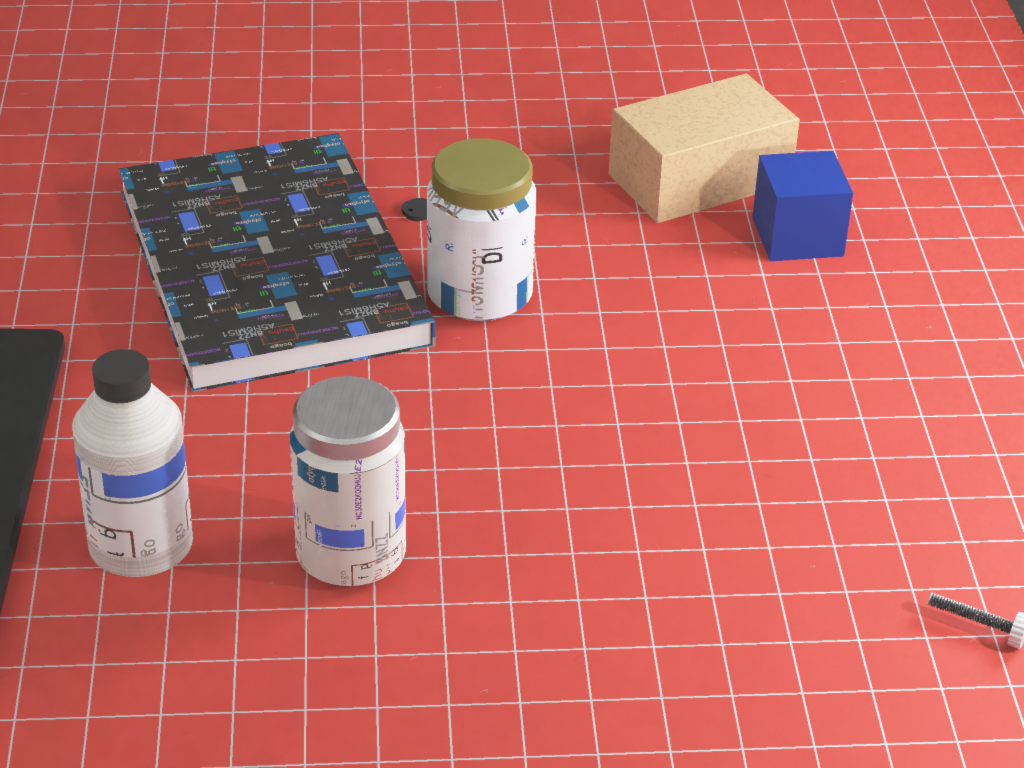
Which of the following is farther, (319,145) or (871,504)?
(319,145)

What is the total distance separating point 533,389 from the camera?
1.356 metres

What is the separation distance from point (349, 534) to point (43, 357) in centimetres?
27.8

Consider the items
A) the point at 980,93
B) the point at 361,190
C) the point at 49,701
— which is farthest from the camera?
the point at 980,93

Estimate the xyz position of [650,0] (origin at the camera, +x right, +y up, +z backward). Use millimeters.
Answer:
(110, 304, -1740)

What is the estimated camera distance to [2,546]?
1.218 metres

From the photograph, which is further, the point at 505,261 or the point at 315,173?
the point at 315,173

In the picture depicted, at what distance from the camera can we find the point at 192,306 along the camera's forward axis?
4.529ft

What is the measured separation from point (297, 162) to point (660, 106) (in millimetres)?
253

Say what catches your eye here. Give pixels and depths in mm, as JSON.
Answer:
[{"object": "jar", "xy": [348, 481], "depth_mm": 1161}, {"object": "box", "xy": [697, 145], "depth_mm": 1475}]

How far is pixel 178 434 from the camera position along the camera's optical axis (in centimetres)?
118.3

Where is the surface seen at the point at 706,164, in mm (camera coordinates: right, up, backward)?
(132, 149, -1487)

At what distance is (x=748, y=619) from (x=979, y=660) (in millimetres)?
126

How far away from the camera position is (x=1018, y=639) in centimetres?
118.0

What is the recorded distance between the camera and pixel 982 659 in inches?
46.61

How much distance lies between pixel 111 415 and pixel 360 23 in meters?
0.623

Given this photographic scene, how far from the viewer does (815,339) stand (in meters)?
1.401

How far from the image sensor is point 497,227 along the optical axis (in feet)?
4.452
